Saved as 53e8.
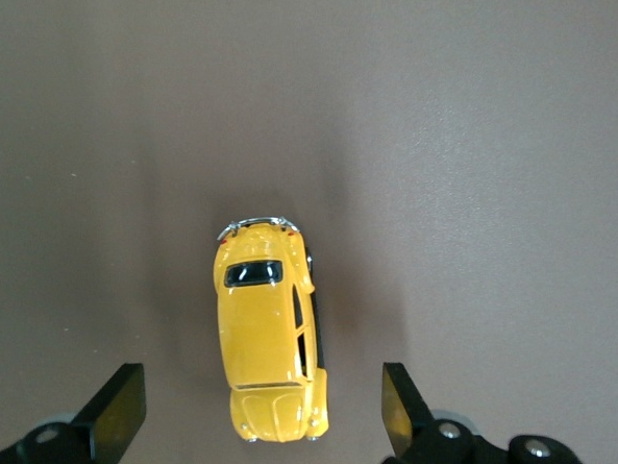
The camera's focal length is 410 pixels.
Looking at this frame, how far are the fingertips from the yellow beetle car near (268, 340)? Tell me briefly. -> Close to 0.013 metres.
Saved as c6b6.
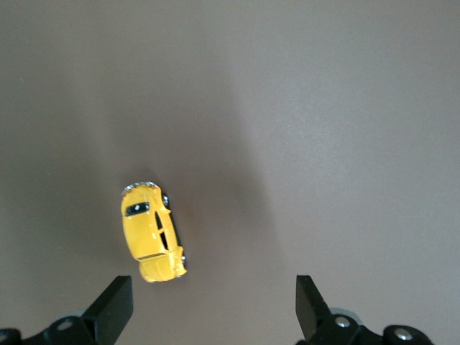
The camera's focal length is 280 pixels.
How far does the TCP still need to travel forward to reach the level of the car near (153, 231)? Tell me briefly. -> Still 0.109 metres.
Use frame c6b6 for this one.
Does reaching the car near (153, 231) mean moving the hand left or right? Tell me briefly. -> Should be left.
